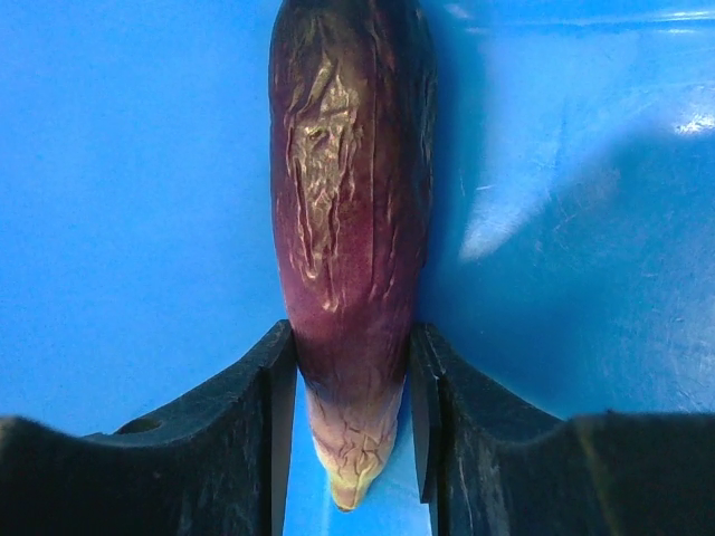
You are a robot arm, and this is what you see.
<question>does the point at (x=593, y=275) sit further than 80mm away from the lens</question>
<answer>Yes</answer>
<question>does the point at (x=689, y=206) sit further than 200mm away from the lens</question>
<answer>No</answer>
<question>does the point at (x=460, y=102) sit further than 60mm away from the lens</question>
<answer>Yes</answer>
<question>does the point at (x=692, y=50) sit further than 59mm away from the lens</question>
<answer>Yes</answer>
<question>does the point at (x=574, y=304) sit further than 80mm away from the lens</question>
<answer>Yes</answer>
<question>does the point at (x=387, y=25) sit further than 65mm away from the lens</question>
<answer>Yes</answer>
